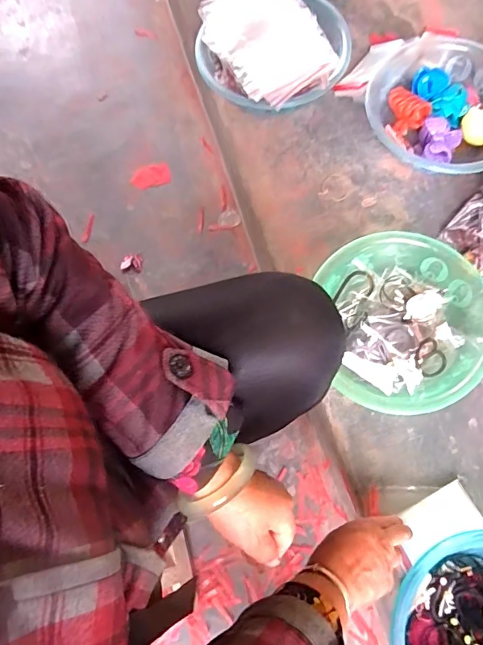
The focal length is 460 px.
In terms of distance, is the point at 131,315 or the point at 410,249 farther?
the point at 410,249

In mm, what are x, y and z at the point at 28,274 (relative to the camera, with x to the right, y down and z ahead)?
(-129, -28, 293)

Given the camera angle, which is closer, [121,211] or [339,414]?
[339,414]

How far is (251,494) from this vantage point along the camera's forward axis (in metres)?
0.363

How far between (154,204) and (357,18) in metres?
0.501

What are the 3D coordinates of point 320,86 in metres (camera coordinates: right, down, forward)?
(0.121, -0.349, 0.700)

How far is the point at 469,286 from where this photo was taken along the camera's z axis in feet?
1.951

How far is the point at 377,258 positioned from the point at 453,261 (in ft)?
0.325

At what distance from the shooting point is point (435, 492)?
0.548m

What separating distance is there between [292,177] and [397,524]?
52.4cm

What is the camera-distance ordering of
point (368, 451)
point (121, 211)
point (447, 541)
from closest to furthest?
1. point (447, 541)
2. point (368, 451)
3. point (121, 211)

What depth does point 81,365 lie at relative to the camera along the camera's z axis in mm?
319

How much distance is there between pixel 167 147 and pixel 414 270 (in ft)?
2.061

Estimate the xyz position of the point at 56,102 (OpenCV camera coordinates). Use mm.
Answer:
(-420, -500, 1125)

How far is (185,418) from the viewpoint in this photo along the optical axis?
0.338m

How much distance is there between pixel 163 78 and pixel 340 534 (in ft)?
3.397

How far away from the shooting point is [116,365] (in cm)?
32.8

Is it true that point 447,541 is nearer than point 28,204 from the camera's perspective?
No

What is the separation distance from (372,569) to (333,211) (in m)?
0.495

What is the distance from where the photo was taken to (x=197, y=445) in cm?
34.4

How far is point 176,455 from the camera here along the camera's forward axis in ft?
1.114

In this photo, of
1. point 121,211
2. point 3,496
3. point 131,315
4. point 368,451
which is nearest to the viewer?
point 3,496

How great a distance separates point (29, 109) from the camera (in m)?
1.143
